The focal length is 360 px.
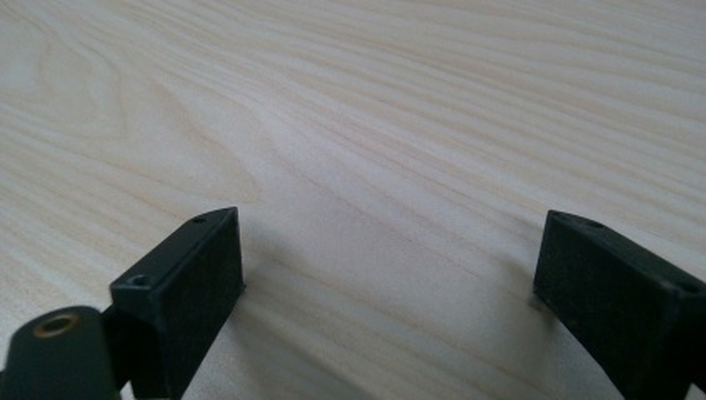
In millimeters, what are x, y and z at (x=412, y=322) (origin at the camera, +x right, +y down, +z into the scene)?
(16, 32, 96)

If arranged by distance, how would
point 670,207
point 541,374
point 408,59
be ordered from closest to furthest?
1. point 541,374
2. point 670,207
3. point 408,59

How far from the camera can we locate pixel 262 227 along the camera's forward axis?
0.11 metres

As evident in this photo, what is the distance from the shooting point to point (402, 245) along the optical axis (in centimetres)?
10.6

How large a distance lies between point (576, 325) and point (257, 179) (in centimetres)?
9.4

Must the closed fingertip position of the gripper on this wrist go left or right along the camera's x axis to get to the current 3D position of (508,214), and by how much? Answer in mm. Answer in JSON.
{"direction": "right", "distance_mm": 39}

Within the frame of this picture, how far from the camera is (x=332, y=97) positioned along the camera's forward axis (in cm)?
13.4

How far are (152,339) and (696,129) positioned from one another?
175 mm

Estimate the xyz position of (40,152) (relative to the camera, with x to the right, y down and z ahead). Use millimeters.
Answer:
(-106, -16, 122)

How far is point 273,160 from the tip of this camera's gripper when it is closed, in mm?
41

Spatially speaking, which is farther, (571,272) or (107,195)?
(107,195)

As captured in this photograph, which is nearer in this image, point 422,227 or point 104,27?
point 422,227

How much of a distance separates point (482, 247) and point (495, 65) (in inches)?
3.10

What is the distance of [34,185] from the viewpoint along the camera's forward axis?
0.12 m

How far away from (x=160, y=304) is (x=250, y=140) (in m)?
0.08

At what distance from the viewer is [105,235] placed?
0.11 m

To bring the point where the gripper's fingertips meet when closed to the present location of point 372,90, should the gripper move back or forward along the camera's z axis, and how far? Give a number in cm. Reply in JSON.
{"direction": "forward", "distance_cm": 2.3}

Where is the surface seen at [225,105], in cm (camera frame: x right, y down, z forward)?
(-4.6, -3.4, 13.2)

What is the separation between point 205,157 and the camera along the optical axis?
12.1 cm

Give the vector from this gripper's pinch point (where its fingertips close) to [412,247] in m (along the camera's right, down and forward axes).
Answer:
(0.009, 0.007, -0.006)

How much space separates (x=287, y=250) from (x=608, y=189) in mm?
104

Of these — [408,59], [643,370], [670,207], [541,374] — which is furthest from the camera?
[408,59]

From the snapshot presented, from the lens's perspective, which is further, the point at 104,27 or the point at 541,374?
the point at 104,27

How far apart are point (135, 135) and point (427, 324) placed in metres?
0.11

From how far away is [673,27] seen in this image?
6.03 inches

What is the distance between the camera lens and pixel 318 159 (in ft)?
0.40

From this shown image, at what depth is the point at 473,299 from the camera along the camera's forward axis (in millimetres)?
99
